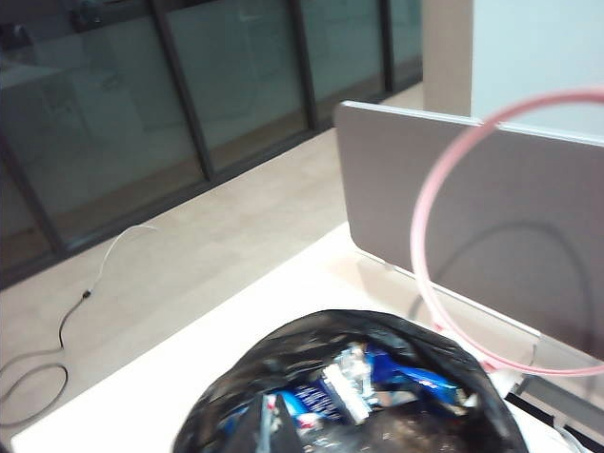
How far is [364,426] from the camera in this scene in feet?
1.181

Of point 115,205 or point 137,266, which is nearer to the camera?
point 137,266

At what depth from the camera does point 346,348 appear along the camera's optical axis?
0.375 meters

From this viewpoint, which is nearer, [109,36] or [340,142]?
[340,142]

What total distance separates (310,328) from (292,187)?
2592mm

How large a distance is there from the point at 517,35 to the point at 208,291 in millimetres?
1750

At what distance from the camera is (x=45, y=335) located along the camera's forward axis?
207.7 cm

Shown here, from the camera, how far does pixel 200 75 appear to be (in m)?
2.955

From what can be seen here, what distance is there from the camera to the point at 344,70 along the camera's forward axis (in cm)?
378.7

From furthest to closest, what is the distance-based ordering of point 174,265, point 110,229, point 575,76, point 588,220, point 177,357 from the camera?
point 110,229 > point 174,265 > point 575,76 > point 177,357 > point 588,220

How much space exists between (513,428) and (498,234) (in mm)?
392

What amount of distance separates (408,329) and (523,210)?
1.048 ft

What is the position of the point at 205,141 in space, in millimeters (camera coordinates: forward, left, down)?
(3112, 692, -611)

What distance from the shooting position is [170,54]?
2761 millimetres

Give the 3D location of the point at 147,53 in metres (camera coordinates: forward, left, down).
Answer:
(2.709, 0.959, -1.072)

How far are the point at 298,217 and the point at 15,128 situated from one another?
63.96 inches

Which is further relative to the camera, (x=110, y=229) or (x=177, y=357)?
(x=110, y=229)

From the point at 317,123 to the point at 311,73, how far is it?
407 mm

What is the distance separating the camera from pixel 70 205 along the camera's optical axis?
8.737 feet

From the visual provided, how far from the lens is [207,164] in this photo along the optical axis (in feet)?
10.264

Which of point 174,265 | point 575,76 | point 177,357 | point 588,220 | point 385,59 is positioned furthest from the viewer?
point 385,59

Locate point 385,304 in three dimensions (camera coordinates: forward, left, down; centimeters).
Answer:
(82.6, -15.9, 14.8)

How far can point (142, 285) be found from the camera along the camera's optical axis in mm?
2288
